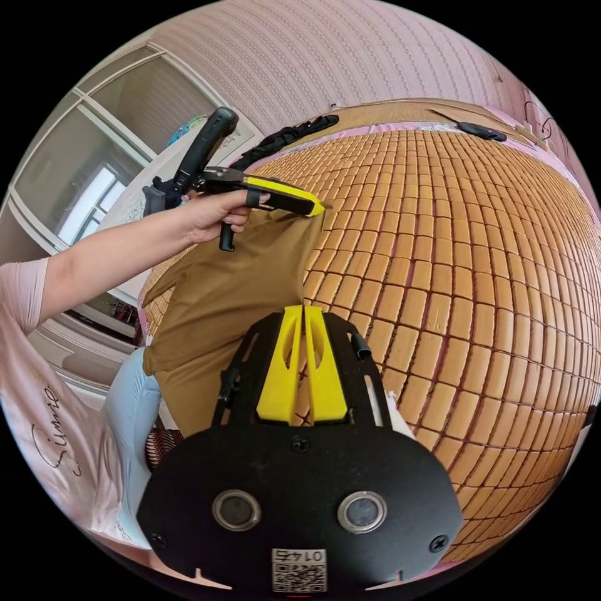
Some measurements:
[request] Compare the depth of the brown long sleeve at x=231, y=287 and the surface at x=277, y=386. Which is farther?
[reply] The brown long sleeve at x=231, y=287.
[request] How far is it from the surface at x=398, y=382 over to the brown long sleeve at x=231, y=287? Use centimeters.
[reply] About 28.2 cm.
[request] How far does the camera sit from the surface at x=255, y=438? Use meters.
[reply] About 0.045 m.
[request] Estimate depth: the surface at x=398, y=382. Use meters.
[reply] About 0.127 m.
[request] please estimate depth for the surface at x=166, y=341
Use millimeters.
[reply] About 350 mm.
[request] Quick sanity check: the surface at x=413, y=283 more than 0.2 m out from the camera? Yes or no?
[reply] No.
